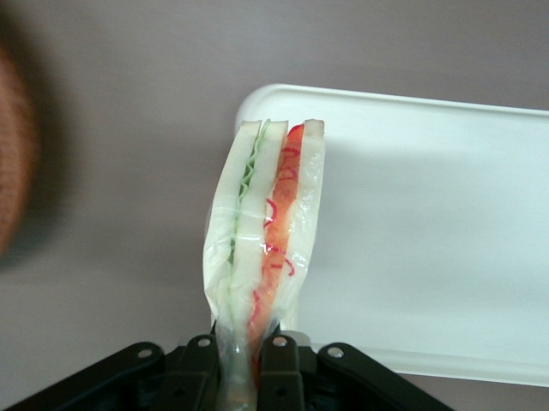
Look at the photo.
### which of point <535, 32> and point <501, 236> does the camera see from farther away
point <501, 236>

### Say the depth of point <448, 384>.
35.5 centimetres

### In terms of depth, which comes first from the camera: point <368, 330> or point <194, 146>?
point <194, 146>

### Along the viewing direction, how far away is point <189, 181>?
29.1 centimetres

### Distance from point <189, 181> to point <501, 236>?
28.2 centimetres

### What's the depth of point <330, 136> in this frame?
27.3 centimetres

